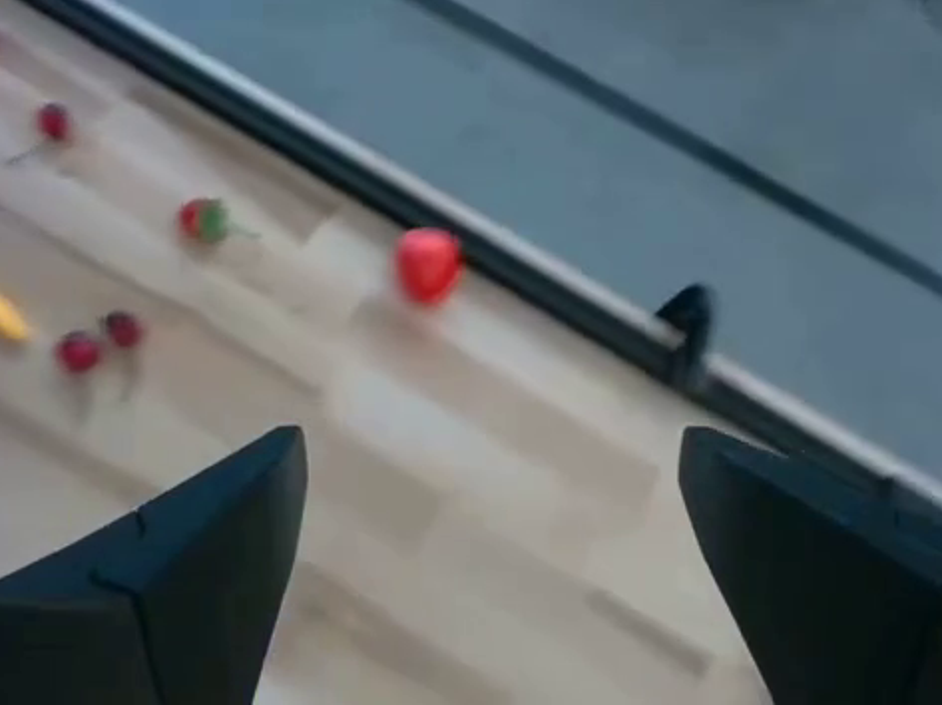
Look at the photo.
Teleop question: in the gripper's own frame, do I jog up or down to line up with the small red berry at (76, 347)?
Down.
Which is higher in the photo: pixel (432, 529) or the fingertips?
The fingertips.
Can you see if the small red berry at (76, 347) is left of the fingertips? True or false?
True.
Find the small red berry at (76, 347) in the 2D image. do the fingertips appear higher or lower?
Lower.
